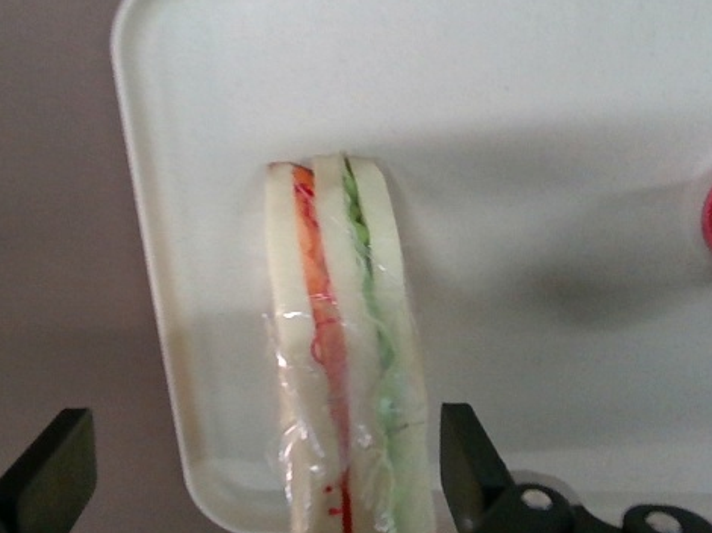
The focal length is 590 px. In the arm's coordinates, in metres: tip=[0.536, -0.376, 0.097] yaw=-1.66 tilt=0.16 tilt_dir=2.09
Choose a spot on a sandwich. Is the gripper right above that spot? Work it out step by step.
Sandwich: pixel (349, 358)
Spot straight below the gripper: (278, 344)
Gap right in the image ≈ 0.022 m
Gap up in the image ≈ -0.001 m
Image right, in the arm's axes = (cos(yaw), sin(yaw)) = (cos(-1.66), sin(-1.66)) = (-0.089, -0.996)
Image up, in the arm's axes = (-sin(yaw), cos(yaw)) = (0.996, -0.089)
Move = gap right * image right + gap up * image up = 0.022 * (-0.089, -0.996) + (-0.001) * (0.996, -0.089) = (-0.003, -0.022) m
Target = tip + move = (0.536, -0.376) + (-0.003, -0.022) = (0.533, -0.398) m
Distance to move = sqrt((-0.003)^2 + (-0.022)^2) = 0.022 m
Lined up (within 0.02 m)? 0.022 >= 0.02, so no
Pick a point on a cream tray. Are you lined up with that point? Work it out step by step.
Cream tray: pixel (546, 55)
Spot straight below the gripper: (278, 344)
Gap right in the image ≈ 0.093 m
Gap up in the image ≈ 0.088 m
Image right, in the arm's axes = (cos(yaw), sin(yaw)) = (cos(-1.66), sin(-1.66)) = (-0.089, -0.996)
Image up, in the arm's axes = (-sin(yaw), cos(yaw)) = (0.996, -0.089)
Move = gap right * image right + gap up * image up = 0.093 * (-0.089, -0.996) + 0.088 * (0.996, -0.089) = (0.079, -0.100) m
Target = tip + move = (0.536, -0.376) + (0.079, -0.100) = (0.615, -0.476) m
Distance to move = sqrt(0.079^2 + (-0.100)^2) = 0.127 m
Lined up (within 0.02 m)? 0.127 >= 0.02, so no
